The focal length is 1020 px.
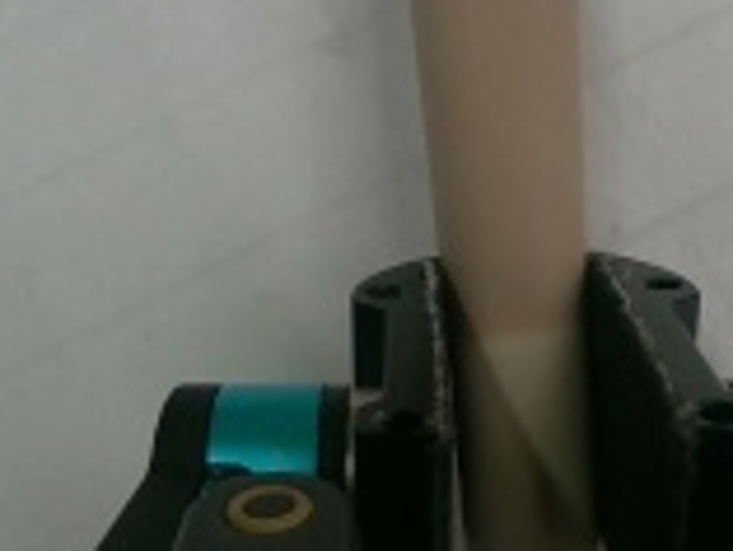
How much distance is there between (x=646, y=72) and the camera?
0.398ft

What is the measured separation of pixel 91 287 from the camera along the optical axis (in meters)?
0.121

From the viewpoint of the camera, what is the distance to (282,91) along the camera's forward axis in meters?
0.125

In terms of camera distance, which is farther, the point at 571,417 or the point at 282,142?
the point at 282,142

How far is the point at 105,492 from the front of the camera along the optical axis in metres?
0.114

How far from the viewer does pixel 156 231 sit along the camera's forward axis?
12.1 cm

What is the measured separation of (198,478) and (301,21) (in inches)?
2.79

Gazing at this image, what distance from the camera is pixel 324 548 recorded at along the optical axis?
0.200ft

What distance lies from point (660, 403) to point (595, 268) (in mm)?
20

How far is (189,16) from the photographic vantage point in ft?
0.421

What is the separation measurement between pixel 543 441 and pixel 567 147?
0.026m

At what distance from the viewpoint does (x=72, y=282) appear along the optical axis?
0.121 m

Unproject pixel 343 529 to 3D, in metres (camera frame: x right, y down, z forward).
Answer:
(-0.001, 0.016, 0.063)

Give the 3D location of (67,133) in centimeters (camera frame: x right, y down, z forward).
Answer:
(-3.6, -1.7, 12.6)

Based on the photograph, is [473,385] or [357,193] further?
[357,193]

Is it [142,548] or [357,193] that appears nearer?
[142,548]

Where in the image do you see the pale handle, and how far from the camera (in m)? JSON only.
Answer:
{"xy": [497, 49], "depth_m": 0.087}
